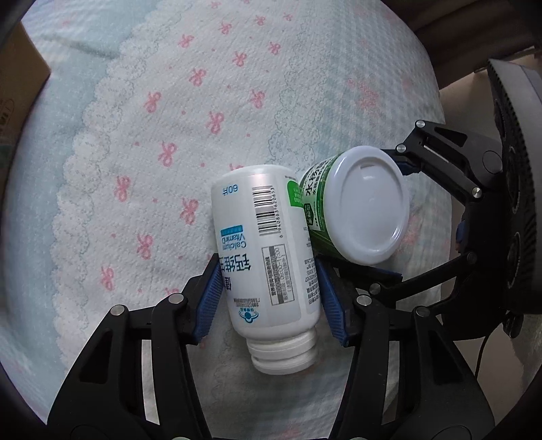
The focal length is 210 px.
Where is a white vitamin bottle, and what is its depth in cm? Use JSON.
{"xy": [268, 268], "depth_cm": 9.2}
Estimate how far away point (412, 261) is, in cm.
19.9
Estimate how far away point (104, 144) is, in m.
0.101
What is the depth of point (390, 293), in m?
0.099
